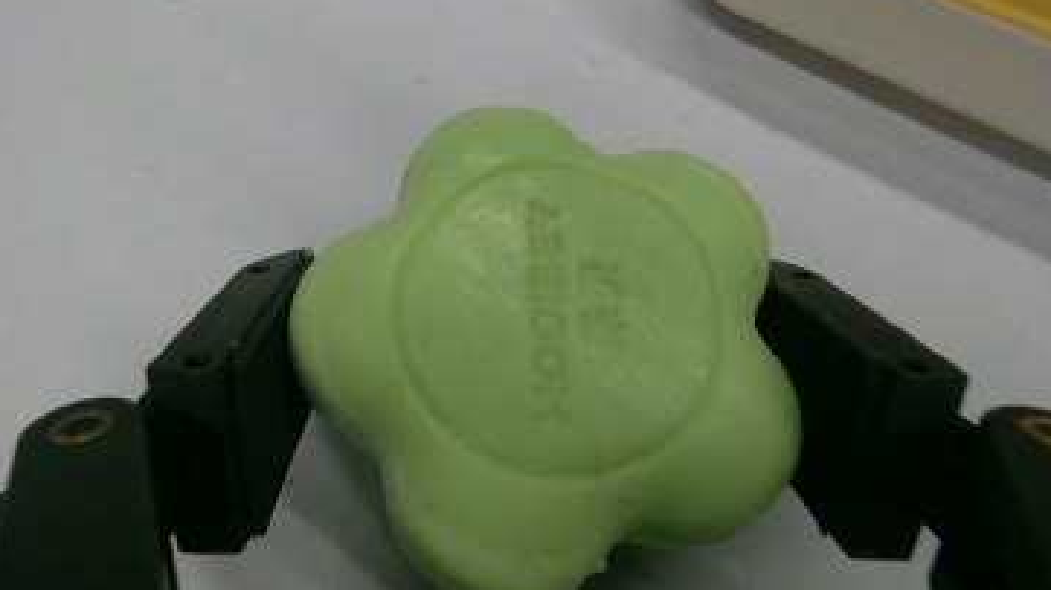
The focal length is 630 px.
To grasp the green soap, the gripper must open about 5.6 centimetres.
From where the picture was taken, the green soap is about 6.6 centimetres away.
